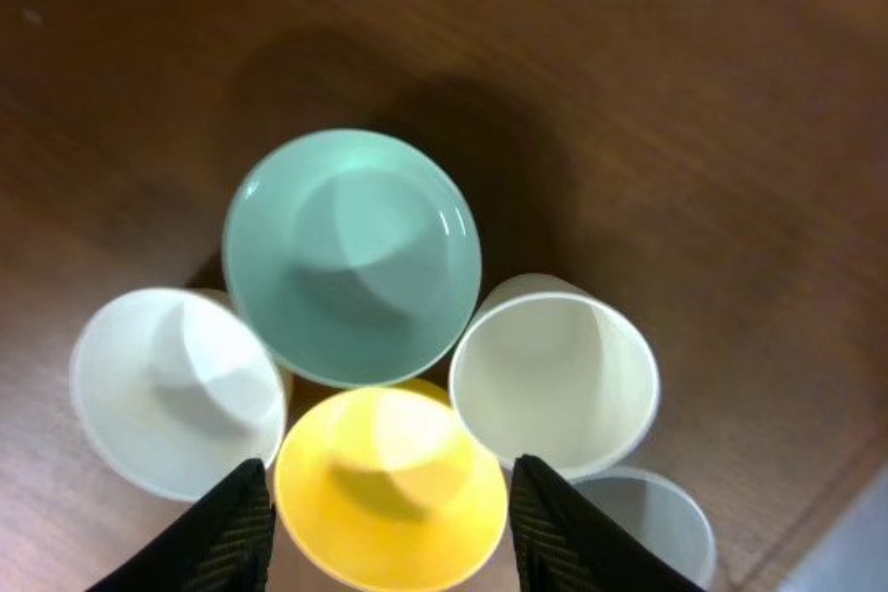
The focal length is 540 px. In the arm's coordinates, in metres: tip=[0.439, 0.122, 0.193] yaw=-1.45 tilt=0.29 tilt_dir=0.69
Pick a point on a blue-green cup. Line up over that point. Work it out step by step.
Blue-green cup: at (352, 260)
Where the gripper would land: (451, 287)
Offset right in the picture: about -0.055 m
Offset up in the picture: about 0.010 m
Picture right, in the arm's axes = (cos(yaw), sin(yaw)) = (cos(-1.45), sin(-1.45)) = (0.121, -0.993)
Picture up, in the arm's axes = (-sin(yaw), cos(yaw)) = (0.993, 0.121)
Move = offset right * picture right + offset up * picture up = -0.055 * (0.121, -0.993) + 0.010 * (0.993, 0.121) = (0.003, 0.056) m
Target = tip + move = (0.439, 0.122) + (0.003, 0.056) = (0.442, 0.178) m
Distance to move = sqrt(0.003^2 + 0.056^2) = 0.056 m
Lined up before moving (within 0.02 m)? 0.056 >= 0.02, so no
